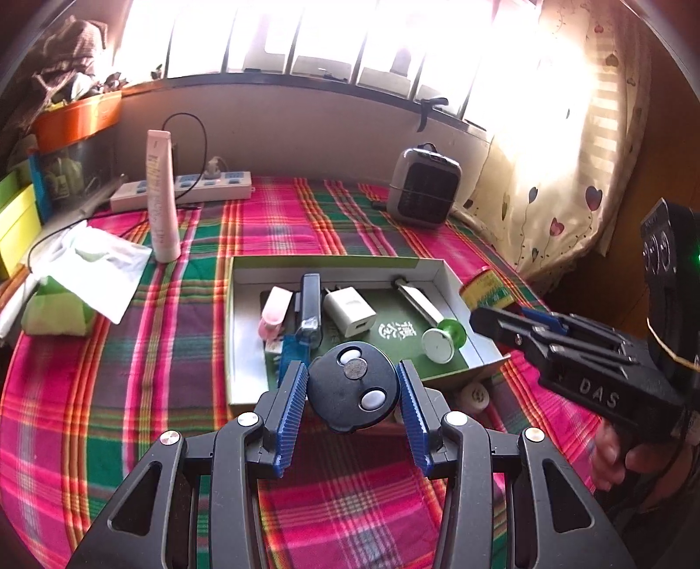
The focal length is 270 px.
I need the actual distance from the power strip at column 183, row 190 to the upright pink tube at column 162, row 205, not the on-screen one. Reply in plain English. About 6.9 inches, straight-line.
Now determine: the small white round jar or the grey heater, which is farther from the camera? Reply in plain English. My answer is the grey heater.
Based on this photo, what's the distance between the green spool at column 442, row 340 and the round black key fob at column 353, row 387? Reply in plain English. It comes to 5.6 inches.
How far from the dark stick at column 309, row 301 is the small white round jar at column 474, row 396? Reply in plain English. 6.4 inches or so.
Verify: width of the white charger > 4.4 inches? no
To pick up the round black key fob, how wide is it across? Reply in plain English. Roughly 1.5 inches.
In terms of distance to the camera, which is greater: the dark stick or the round black key fob? Reply in plain English. The dark stick, I'd say.
